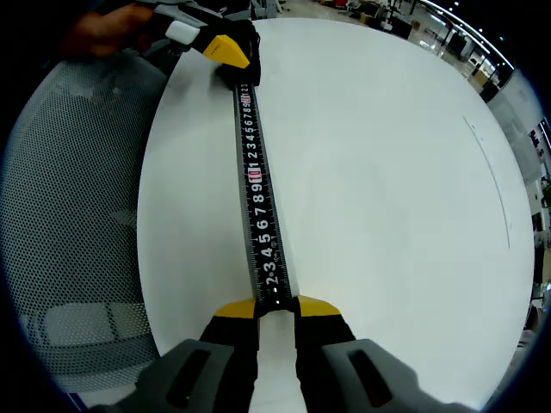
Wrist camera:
closer one? pixel (129, 156) / pixel (197, 261)
Answer in a sentence.
In the depth comparison of pixel (129, 156) and pixel (197, 261), the closer one is pixel (197, 261).
closer one? pixel (249, 103) / pixel (153, 329)
Answer in a sentence.
In the depth comparison of pixel (249, 103) and pixel (153, 329), the closer one is pixel (153, 329).
closer one? pixel (349, 268) / pixel (227, 133)
Answer in a sentence.
In the depth comparison of pixel (349, 268) and pixel (227, 133), the closer one is pixel (349, 268).
What distance separates pixel (197, 261) from pixel (129, 156)? Give it in meters. Answer in a sentence.
The Euclidean distance from pixel (197, 261) to pixel (129, 156) measures 0.177 m.
How far away does pixel (156, 248) sit from the point where this was shot? Give it in meters. Answer in a sentence.
As far as I can tell, pixel (156, 248) is 0.137 m from the camera.
How long would a straight line from pixel (153, 329) to pixel (227, 133) be? Give it in meters. Answer in a sentence.
The Euclidean distance from pixel (153, 329) to pixel (227, 133) measures 0.208 m.
